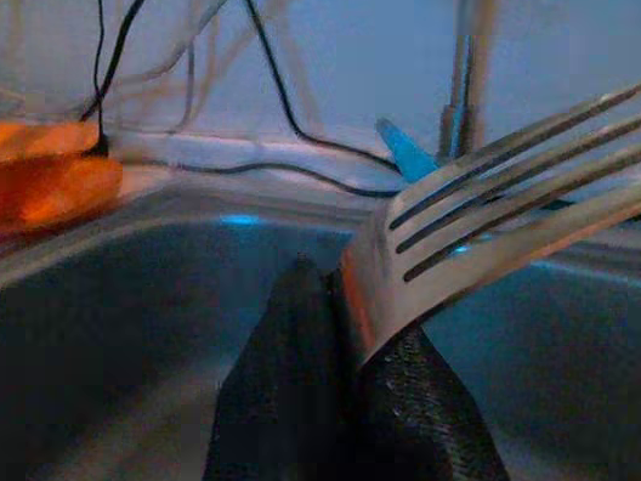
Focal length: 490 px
Q: If you measured straight from the point at (142, 168) to the point at (390, 77) with a ruler, what would you get, in inches?
A: 10.8
Q: What's the distance between the point at (418, 12) and the point at (526, 27), in inches?
A: 3.1
Q: Is the point at (526, 27) more distant from the camera than 7 inches? Return a boolean.
A: true
Q: Estimate the real-world distance between the point at (41, 9) and the point at (200, 136). (in inches)
A: 9.0
Q: The point at (390, 77) is how far from the camera, in inches?
A: 15.9
Q: how far away is the point at (41, 9) from the camera in this shot
(in inches)
A: 20.4
